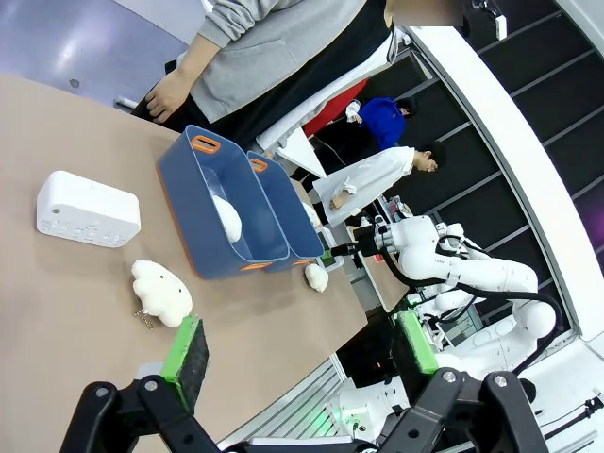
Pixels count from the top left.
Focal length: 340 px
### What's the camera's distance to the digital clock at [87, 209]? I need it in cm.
I'd say 33.2 cm.

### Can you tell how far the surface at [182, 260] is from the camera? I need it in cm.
54.0 cm, roughly.

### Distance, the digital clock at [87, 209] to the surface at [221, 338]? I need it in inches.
It's about 11.7 in.

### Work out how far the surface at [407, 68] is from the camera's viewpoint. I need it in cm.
Approximately 412.6 cm.

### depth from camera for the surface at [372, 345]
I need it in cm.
I'd estimate 223.5 cm.

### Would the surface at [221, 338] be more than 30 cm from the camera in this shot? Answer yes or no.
Yes

